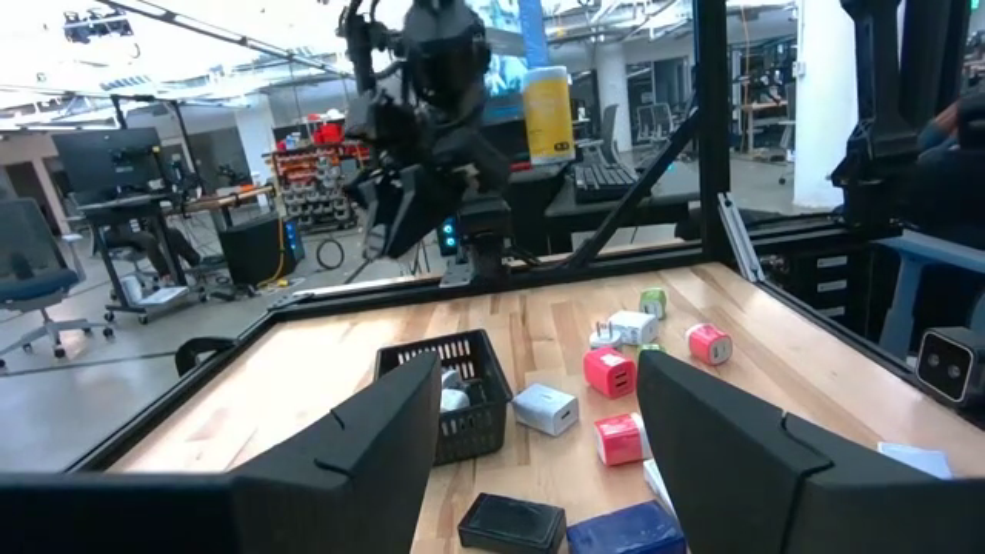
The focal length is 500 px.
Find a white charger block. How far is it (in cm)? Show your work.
Pixel: (545, 407)
Endpoints: (539, 429), (552, 390)
Apparent size = √((552 - 539)² + (429 - 390)²) = 41 px
Physical size ≈ 3.5 cm
Distance = focal length · physical size / apparent size = 500 · 3.5 / 41 = 42.7 cm
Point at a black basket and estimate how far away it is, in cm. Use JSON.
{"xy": [473, 425], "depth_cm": 39.2}
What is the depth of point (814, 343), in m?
0.49
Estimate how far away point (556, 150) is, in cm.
109.2
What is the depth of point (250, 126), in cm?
443.9
